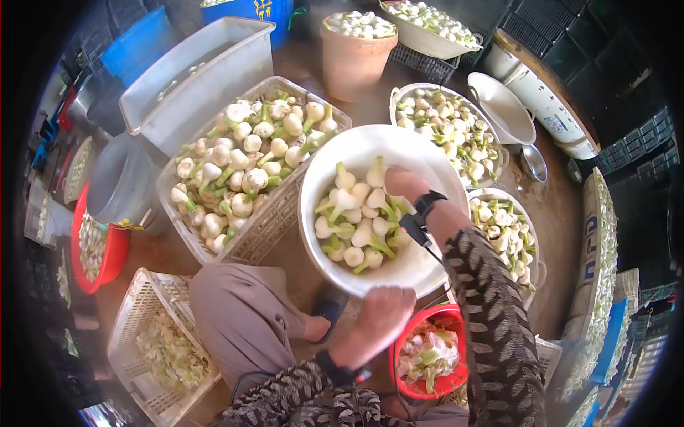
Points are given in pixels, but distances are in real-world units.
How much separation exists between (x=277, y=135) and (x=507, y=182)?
3.667 feet

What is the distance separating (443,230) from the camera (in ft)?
1.054

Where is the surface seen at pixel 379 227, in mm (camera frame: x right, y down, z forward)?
(73, 17, 611)

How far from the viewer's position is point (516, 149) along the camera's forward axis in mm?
987

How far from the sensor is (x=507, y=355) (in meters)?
0.141

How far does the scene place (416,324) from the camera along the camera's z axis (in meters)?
0.483

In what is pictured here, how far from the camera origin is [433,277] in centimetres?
39.3

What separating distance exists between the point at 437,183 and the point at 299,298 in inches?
22.05

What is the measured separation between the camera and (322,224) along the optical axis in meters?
0.580

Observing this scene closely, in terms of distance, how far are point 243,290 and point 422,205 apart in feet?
1.047

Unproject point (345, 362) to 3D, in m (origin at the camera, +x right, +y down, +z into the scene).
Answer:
(-0.012, 0.215, 0.281)

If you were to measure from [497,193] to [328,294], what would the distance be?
0.720m

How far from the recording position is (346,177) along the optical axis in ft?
1.746

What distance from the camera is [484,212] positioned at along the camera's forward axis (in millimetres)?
663

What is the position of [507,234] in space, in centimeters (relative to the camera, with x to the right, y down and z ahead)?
(55.4, 4.7, 64.1)

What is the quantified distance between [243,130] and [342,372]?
0.557 meters

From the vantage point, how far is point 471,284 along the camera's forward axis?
0.239 m

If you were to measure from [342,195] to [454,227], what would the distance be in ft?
0.905

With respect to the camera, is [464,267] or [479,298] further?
[464,267]
